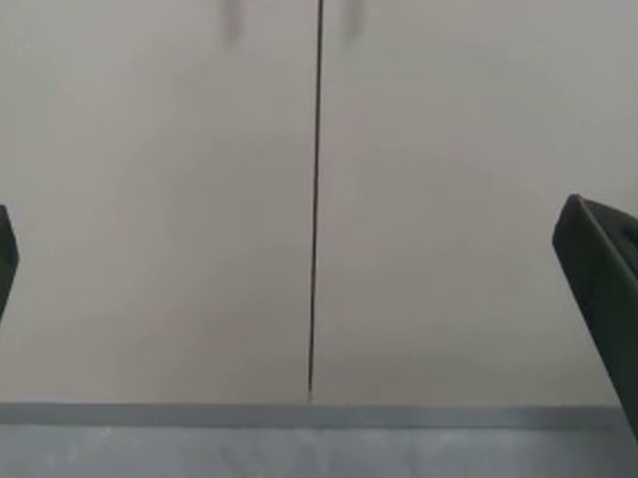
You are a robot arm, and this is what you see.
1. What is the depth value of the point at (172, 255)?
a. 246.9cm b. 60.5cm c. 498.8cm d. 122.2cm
b
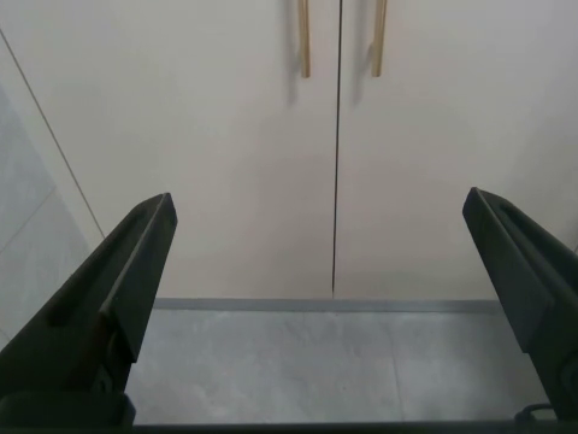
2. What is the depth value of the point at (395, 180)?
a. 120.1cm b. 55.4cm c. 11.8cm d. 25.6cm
b
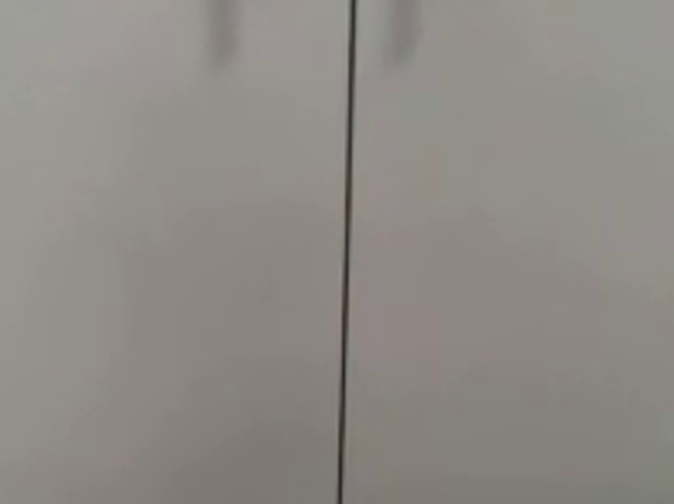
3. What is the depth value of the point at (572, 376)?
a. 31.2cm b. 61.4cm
b
